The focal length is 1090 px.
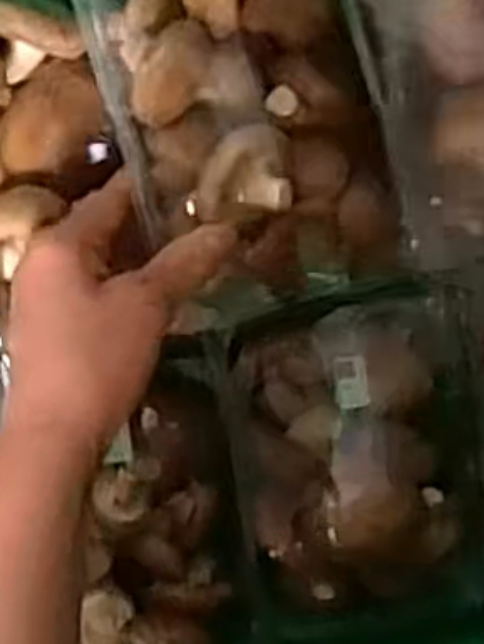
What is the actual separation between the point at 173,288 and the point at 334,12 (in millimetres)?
152

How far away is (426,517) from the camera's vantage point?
0.533 metres

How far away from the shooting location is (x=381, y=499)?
1.742ft

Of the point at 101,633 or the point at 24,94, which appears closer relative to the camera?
the point at 24,94

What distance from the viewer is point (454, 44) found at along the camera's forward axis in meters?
0.462

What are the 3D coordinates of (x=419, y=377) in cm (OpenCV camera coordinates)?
(8.9, 2.9, 56.8)

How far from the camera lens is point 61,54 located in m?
0.474

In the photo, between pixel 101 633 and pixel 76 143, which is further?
pixel 101 633

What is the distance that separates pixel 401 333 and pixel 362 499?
0.090m

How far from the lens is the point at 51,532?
376 millimetres

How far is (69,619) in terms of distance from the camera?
1.249ft

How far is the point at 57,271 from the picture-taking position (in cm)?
41.1

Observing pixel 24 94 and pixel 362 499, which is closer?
pixel 24 94

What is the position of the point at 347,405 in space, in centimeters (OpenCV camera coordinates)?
(5.0, 4.1, 53.4)

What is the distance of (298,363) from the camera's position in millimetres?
541

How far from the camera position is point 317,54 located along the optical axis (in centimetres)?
49.5

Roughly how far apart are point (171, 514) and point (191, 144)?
0.202 metres

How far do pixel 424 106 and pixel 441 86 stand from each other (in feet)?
0.034

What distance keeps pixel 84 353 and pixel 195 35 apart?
0.462 feet

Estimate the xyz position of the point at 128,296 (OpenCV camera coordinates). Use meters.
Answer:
(-0.043, -0.009, 0.415)

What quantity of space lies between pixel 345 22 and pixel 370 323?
0.151 meters
